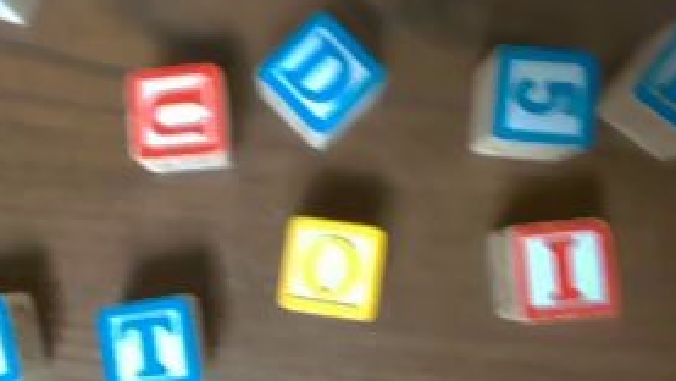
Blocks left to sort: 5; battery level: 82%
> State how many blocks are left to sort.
There are 5 blocks left to sort.
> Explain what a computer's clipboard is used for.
It temporarily holds copied or cut data so that it can be pasted elsewhere.
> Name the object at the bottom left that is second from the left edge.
It is a blue-framed toy block with the letter T on it.
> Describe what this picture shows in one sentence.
Several colourful toy letter and number blocks are scattered across a dark brown wooden surface.
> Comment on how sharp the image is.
The image is rather blurry and low in detail.
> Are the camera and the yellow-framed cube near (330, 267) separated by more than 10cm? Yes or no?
yes
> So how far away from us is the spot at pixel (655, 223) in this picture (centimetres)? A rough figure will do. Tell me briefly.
The z-distance from the camera to the spot at pixel (655, 223) is 29cm.
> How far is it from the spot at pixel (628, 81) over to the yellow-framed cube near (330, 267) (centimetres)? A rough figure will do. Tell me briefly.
Going straight from the spot at pixel (628, 81) to the yellow-framed cube near (330, 267) covers 11cm.
